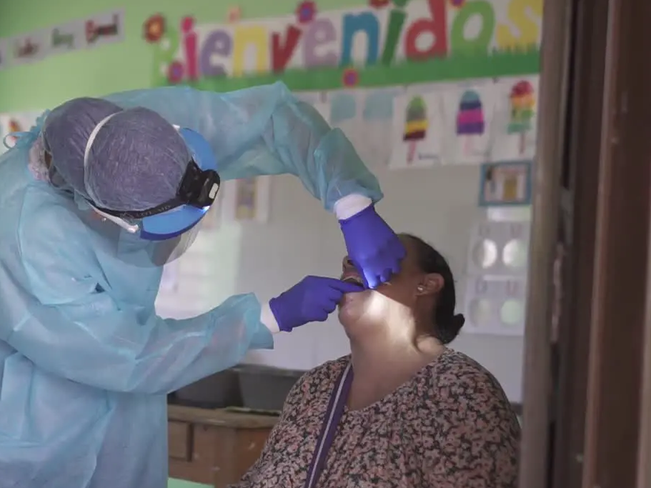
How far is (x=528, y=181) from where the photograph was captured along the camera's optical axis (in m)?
2.91

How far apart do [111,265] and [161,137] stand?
273 millimetres

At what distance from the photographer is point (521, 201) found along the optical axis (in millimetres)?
2928

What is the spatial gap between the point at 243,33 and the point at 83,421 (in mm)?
2205

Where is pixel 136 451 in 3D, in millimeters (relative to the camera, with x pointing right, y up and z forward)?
(-362, -398, 1771)

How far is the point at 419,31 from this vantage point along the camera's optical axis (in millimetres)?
3165

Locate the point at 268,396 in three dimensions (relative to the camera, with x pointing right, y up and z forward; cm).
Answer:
(-20, -54, 326)

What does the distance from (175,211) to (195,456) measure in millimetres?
1439

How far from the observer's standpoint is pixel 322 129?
187 cm

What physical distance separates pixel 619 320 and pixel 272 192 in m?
2.77

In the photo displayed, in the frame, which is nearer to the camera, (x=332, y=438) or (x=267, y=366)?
(x=332, y=438)

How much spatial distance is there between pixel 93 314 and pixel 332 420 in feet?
1.56

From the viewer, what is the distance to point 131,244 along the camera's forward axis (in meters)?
1.73

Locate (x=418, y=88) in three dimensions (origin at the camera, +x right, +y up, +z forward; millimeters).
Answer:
(317, 530, 3176)

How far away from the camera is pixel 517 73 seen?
2.97 m

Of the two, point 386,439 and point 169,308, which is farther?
point 169,308

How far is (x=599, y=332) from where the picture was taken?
2.42 feet

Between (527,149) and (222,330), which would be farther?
(527,149)

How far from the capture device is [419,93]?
10.4 feet

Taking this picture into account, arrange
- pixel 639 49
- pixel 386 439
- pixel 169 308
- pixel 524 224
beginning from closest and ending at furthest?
pixel 639 49 < pixel 386 439 < pixel 524 224 < pixel 169 308

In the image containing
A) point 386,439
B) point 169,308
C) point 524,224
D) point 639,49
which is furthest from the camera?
point 169,308

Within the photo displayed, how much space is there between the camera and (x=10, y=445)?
161cm

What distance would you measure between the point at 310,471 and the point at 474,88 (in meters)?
1.74
